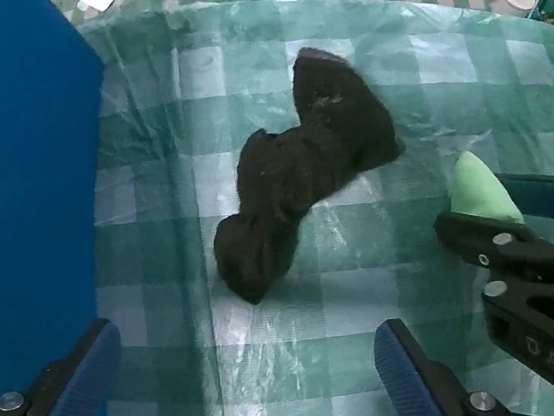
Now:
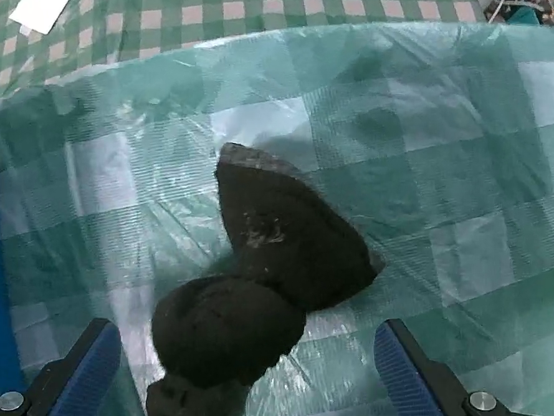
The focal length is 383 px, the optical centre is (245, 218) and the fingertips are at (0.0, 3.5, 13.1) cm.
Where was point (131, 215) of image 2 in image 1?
[220, 102]
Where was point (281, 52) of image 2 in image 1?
[338, 10]
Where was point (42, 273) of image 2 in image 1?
[135, 142]
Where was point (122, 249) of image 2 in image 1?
[210, 125]
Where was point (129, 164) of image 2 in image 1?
[222, 67]
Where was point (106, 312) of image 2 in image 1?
[188, 172]
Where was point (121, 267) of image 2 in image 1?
[208, 138]
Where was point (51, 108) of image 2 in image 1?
[162, 25]
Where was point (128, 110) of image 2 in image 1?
[225, 32]
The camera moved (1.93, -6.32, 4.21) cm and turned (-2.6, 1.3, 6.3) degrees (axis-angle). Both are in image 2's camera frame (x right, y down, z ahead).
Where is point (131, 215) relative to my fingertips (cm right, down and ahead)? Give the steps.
In image 1: (220, 102)
Lens distortion: small
Corrected for the turn = (220, 102) rotated by (2.6, -1.3, -6.3) degrees = (197, 87)
Disparity in y = 87 − 215 = -128 px
Pixels from centre = 87 − 218 = -131 px
Depth = (focal length × move down − pixels from centre × move ahead) ÷ disparity = (383 × (-6.32) − (-131) × 4.21) ÷ (-128) = (-2420.56 − (-551.51)) ÷ (-128) = -1869.05 ÷ (-128) = 14.6 cm
Right of the camera ≈ -4.5 cm
Down from the camera ≈ -0.1 cm
From the fingertips = (right, down, depth) − fingertips = (-4.5, -0.1, 14.6) − (0.0, 3.5, 13.1) = (-4.5, -3.6, 1.5) cm
Is that point where the fingertips would close? no
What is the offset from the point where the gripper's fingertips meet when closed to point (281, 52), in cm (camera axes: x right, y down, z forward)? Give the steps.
In image 1: (338, 10)
Lens distortion: too large to triangulate
Depth by eye ≈ 13.6 cm
Right of the camera ≈ 1.4 cm
Down from the camera ≈ -6.4 cm
From the fingertips = (right, down, depth) − fingertips = (1.4, -6.4, 13.6) − (0.0, 3.5, 13.1) = (1.4, -9.9, 0.5) cm
Is that point where the fingertips would close? no
